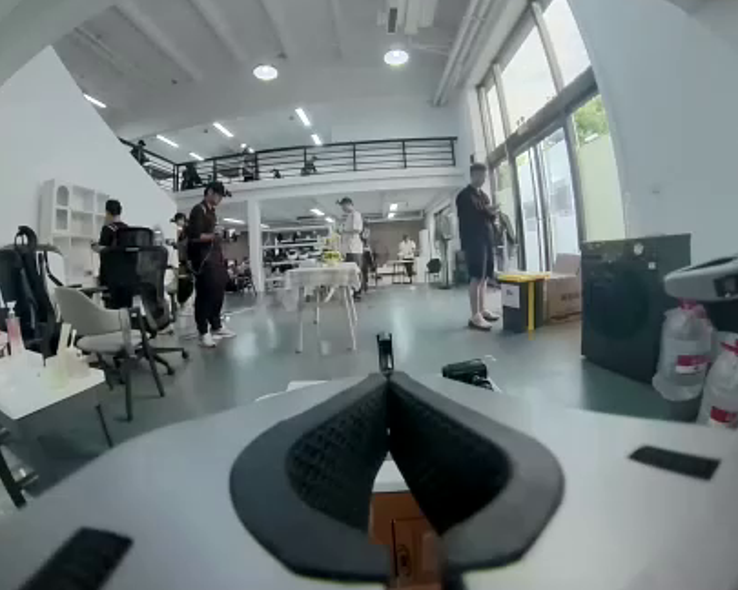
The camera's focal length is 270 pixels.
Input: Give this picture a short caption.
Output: People in a bright, open workspace
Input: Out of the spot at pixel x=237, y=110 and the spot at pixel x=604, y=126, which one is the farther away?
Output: The spot at pixel x=237, y=110 is more distant.
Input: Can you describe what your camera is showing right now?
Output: My dark gripper jaws are in the foreground, and beyond them is a bright, high-ceilinged workspace with several people standing around, tables, chairs, tall windows and a railed upper level.
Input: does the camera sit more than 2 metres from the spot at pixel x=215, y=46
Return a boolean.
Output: True
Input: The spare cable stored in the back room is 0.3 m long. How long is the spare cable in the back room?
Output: The spare cable is 0.3 m long.
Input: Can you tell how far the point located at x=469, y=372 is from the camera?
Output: The point located at x=469, y=372 sits about 0.68 metres away.
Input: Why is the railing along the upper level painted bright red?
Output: It isn't red; it's black.
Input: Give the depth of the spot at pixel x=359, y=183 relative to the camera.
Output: That's 5.82 metres.
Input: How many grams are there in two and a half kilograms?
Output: There are 2,500 grams in two and a half kilograms.
